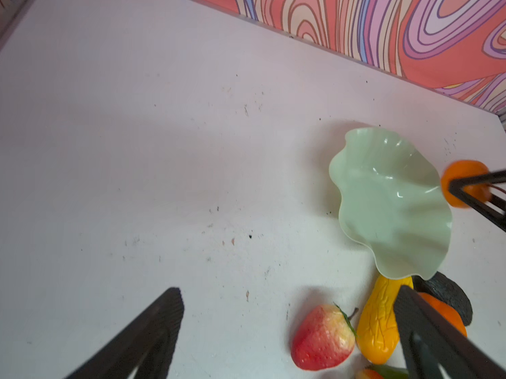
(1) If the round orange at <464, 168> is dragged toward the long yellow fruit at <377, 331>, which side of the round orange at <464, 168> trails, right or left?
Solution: right
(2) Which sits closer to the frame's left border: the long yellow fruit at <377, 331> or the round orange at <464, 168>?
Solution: the long yellow fruit
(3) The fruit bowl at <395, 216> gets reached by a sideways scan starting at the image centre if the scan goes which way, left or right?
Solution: right
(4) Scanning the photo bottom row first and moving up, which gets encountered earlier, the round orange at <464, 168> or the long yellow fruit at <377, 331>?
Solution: the long yellow fruit
